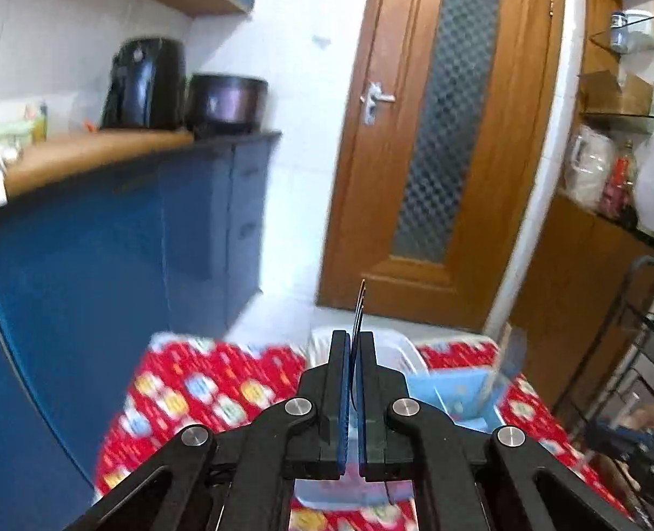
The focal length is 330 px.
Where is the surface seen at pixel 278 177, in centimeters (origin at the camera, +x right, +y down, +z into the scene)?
(-21.7, -38.6, 143.5)

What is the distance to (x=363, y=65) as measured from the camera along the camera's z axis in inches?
45.85

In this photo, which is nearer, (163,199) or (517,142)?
(163,199)

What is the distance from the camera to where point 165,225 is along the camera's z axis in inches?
28.71

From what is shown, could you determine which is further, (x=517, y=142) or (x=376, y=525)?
(x=517, y=142)

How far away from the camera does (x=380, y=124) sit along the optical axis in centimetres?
125.4

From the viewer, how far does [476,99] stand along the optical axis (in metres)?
1.152

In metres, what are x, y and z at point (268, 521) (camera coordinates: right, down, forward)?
(-0.011, 0.045, 0.046)

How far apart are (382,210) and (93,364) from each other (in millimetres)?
1203

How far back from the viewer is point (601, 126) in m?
0.894

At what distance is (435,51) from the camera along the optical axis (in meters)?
1.093

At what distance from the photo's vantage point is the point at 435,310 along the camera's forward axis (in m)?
1.553

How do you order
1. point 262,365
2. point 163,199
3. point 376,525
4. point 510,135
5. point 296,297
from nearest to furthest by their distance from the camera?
point 376,525
point 262,365
point 163,199
point 510,135
point 296,297

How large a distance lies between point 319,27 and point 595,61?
1.177m

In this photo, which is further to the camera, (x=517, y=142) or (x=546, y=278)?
(x=517, y=142)

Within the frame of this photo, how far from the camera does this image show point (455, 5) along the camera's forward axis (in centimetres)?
98.9

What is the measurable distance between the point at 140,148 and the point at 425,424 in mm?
662

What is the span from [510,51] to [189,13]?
4.646 ft

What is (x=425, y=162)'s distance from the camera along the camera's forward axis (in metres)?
1.297

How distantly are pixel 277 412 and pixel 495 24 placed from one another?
61.11 inches

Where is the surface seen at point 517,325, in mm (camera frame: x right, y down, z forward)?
(812, 267, 1252)

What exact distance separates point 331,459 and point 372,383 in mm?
29

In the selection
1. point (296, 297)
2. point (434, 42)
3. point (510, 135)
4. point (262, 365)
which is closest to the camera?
point (262, 365)
